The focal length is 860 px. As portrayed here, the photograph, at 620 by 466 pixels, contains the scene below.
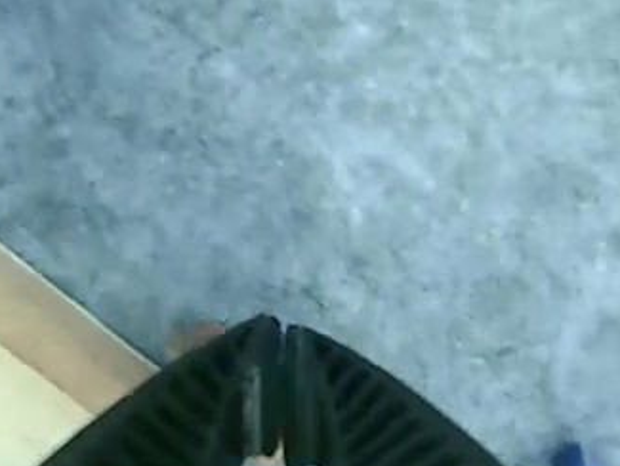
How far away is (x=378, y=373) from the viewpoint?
11.3 centimetres

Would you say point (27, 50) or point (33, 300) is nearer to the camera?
point (27, 50)

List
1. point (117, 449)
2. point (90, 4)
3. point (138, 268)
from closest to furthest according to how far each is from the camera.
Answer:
point (117, 449)
point (90, 4)
point (138, 268)

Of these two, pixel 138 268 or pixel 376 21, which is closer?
pixel 376 21

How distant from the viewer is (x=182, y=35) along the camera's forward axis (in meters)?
0.12

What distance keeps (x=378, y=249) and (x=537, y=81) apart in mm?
37

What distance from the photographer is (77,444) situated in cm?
9.7

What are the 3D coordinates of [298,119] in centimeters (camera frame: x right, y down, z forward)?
(-0.2, -1.7, 12.6)

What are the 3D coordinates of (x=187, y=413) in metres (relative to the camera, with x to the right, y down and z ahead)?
(-0.014, 0.021, 0.104)

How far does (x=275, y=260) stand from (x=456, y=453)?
2.04 inches

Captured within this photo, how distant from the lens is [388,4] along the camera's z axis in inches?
4.53

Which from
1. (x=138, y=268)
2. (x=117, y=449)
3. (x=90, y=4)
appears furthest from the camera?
(x=138, y=268)

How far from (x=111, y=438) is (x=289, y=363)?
1.14 inches

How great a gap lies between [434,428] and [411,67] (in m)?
0.05

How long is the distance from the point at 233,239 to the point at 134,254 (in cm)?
1.7

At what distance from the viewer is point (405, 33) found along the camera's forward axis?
0.384ft

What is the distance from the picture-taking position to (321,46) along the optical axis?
119mm

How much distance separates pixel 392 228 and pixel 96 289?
5.1 centimetres

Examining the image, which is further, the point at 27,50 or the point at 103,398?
the point at 103,398

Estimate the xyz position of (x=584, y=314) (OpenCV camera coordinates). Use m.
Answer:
(0.045, 0.013, 0.139)

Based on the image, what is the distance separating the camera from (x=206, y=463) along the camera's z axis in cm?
9.8

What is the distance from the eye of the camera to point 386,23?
0.383ft

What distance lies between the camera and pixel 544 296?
5.45 inches
